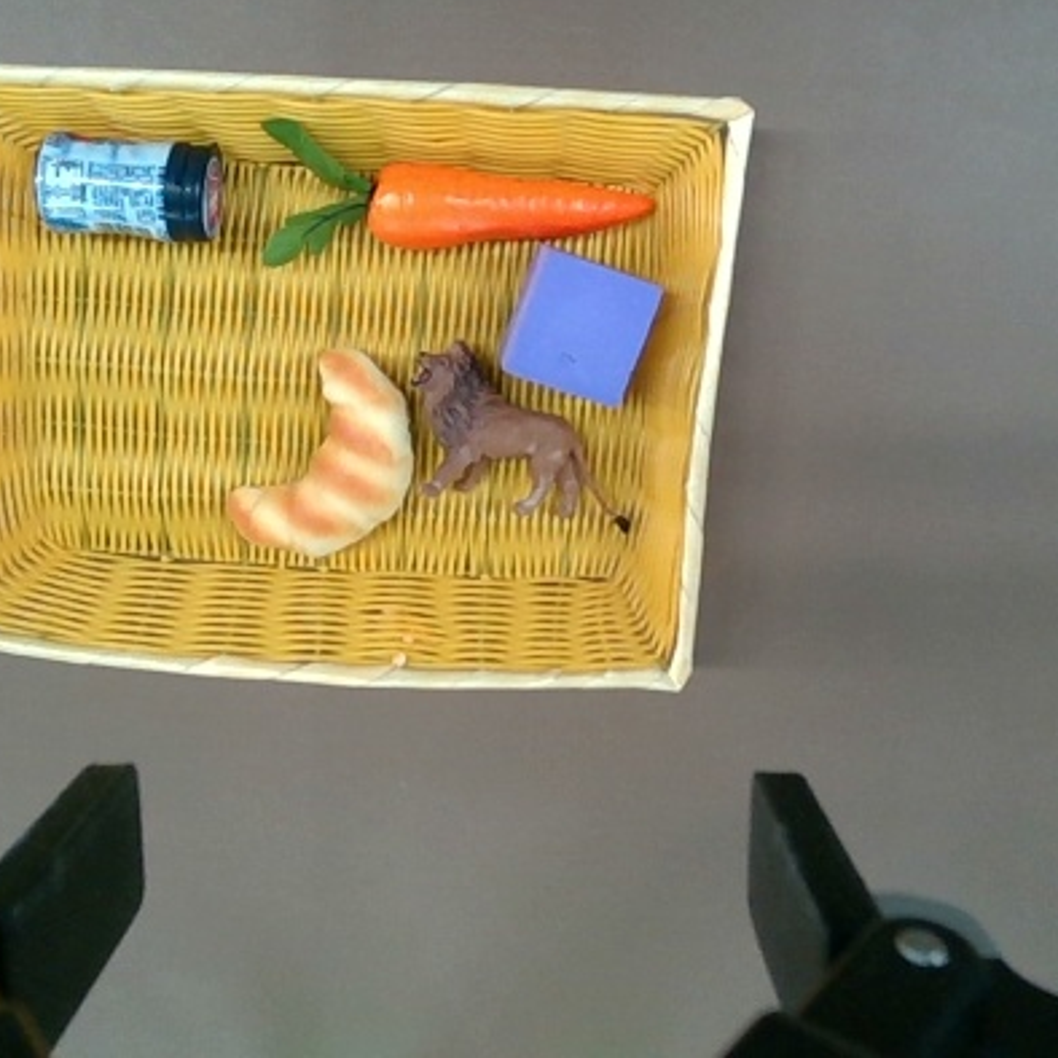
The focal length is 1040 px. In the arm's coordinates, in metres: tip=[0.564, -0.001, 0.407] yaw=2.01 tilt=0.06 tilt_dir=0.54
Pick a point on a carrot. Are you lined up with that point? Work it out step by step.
Carrot: at (420, 205)
Spot straight below the gripper: (492, 405)
Gap right in the image: about -0.034 m
Gap up in the image: about 0.101 m
Image right, in the arm's axes = (cos(yaw), sin(yaw)) = (cos(2.01), sin(2.01)) = (-0.425, 0.905)
Image up, in the arm's axes = (-sin(yaw), cos(yaw)) = (-0.905, -0.425)
Move = gap right * image right + gap up * image up = -0.034 * (-0.425, 0.905) + 0.101 * (-0.905, -0.425) = (-0.077, -0.074) m
Goal = tip + move = (0.564, -0.001) + (-0.077, -0.074) = (0.487, -0.075) m
Length of the move = sqrt((-0.077)^2 + (-0.074)^2) = 0.107 m
Lined up (within 0.02 m)? 0.107 >= 0.02, so no
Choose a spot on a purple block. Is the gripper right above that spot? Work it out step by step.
Purple block: at (581, 326)
Spot straight below the gripper: (492, 405)
Gap right in the image: about 0.043 m
Gap up in the image: about 0.044 m
Image right, in the arm's axes = (cos(yaw), sin(yaw)) = (cos(2.01), sin(2.01)) = (-0.425, 0.905)
Image up, in the arm's axes = (-sin(yaw), cos(yaw)) = (-0.905, -0.425)
Move = gap right * image right + gap up * image up = 0.043 * (-0.425, 0.905) + 0.044 * (-0.905, -0.425) = (-0.058, 0.020) m
Goal = tip + move = (0.564, -0.001) + (-0.058, 0.020) = (0.506, 0.019) m
Length of the move = sqrt((-0.058)^2 + 0.020^2) = 0.061 m
Lined up (within 0.02 m)? 0.061 >= 0.02, so no
